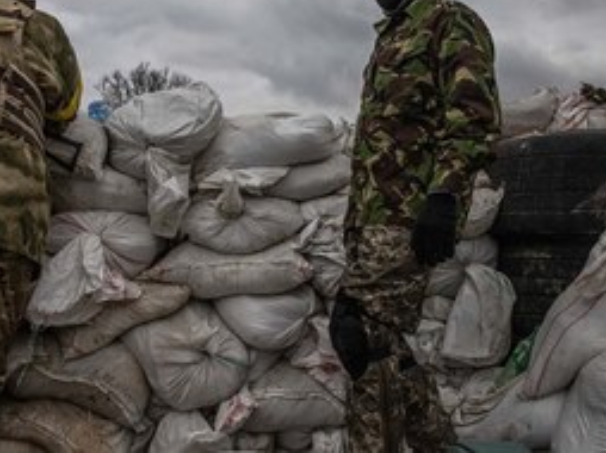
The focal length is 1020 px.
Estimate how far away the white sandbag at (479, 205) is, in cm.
372.2
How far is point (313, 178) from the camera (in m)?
3.537
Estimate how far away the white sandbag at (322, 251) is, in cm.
339.1
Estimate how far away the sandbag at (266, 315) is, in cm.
325.2
